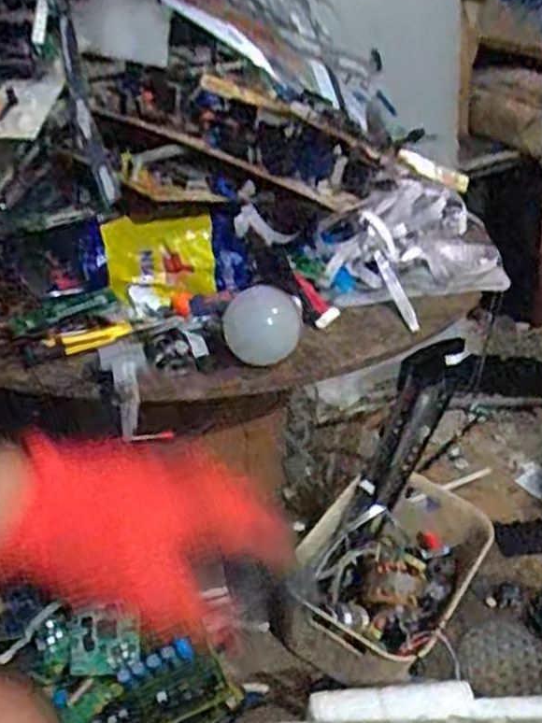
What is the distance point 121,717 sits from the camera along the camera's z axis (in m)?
0.817

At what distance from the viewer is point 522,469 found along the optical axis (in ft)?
4.232

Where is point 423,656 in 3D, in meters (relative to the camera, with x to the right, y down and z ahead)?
(0.178, 0.343, 0.799)

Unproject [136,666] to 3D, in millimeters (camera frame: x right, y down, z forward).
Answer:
(-166, 376, 852)

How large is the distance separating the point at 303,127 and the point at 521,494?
31.41 inches

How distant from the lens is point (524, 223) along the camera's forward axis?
1.781m

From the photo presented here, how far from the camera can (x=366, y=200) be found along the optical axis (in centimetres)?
73.2

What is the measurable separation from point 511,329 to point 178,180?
3.998ft

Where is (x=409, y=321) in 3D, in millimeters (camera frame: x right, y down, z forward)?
(135, -33, 728)

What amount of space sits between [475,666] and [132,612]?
0.445 meters

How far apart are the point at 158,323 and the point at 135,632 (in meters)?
0.413

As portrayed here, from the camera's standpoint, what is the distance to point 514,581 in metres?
1.054

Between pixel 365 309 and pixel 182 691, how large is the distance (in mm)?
501

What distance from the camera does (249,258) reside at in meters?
0.737

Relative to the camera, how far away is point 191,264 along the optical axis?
2.381 feet

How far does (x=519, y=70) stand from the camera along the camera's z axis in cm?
162.2

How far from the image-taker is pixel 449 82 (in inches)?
63.09

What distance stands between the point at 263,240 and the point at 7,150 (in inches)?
9.31
